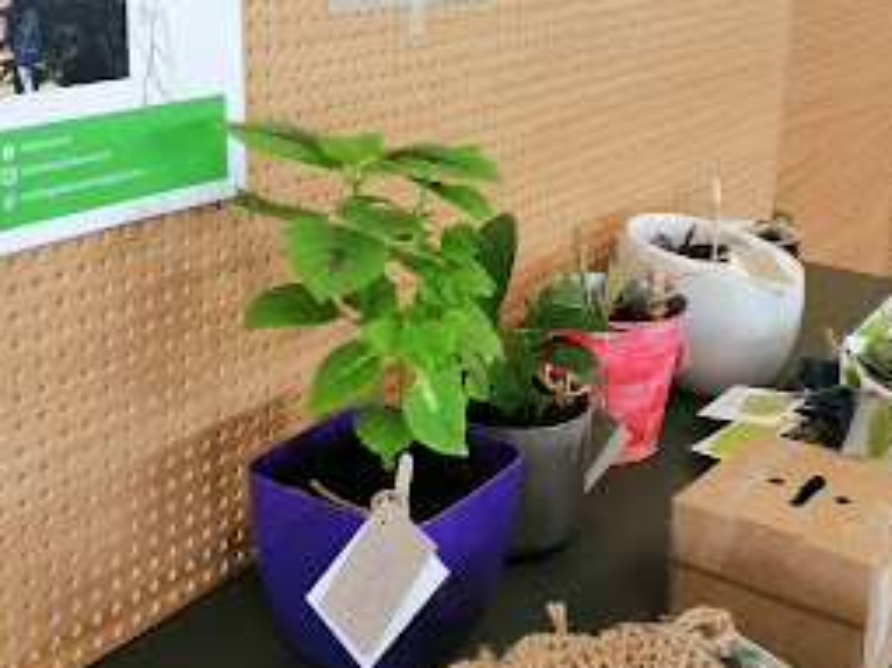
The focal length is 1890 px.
depth of the dark planter seen at (330, 529): 0.85 metres
straight-line distance the cardboard box seen at (809, 557) to the dark planter seen at (330, 529): 0.22 metres
